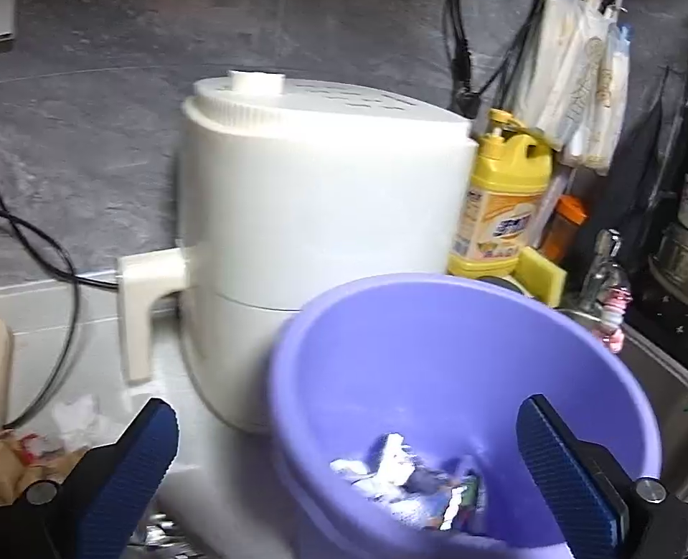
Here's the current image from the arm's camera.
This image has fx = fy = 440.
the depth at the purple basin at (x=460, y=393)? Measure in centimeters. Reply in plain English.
The purple basin at (x=460, y=393) is at a depth of 30.0 centimeters.
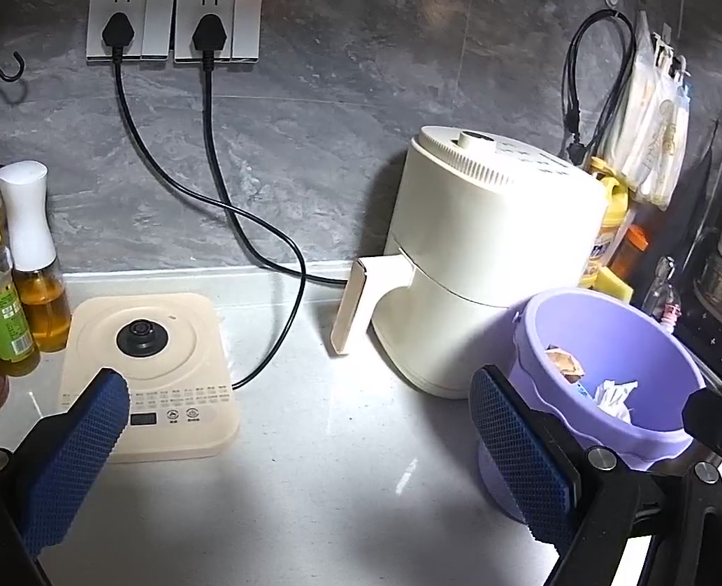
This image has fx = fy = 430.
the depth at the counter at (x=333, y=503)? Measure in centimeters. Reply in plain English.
The counter at (x=333, y=503) is at a depth of 33.9 centimeters.
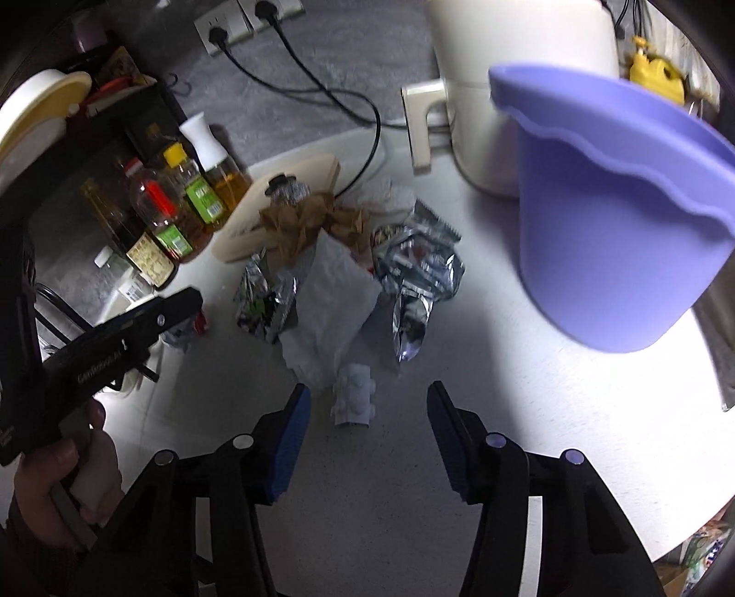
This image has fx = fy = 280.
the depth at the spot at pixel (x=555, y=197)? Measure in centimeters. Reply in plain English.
The spot at pixel (x=555, y=197) is at a depth of 10.8 centimeters.
